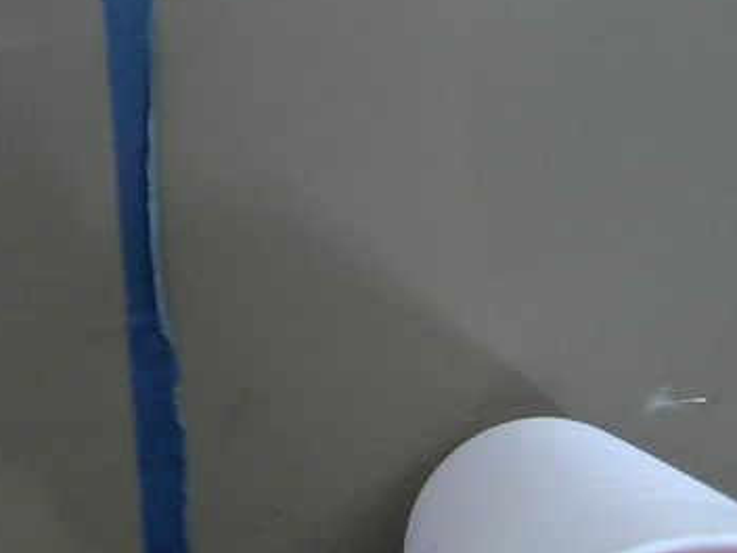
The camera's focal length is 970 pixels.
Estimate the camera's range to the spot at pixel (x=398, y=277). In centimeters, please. 23.0 cm.
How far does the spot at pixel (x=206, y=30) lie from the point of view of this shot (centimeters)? 20.8 cm.
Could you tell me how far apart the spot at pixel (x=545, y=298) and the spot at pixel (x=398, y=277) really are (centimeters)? 3.8 cm.
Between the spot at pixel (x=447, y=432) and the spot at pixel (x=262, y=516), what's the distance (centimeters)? 4.8 cm.
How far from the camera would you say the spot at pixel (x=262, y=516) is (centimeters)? 23.2 cm.
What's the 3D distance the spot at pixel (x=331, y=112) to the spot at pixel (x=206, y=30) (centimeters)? 3.3 cm.
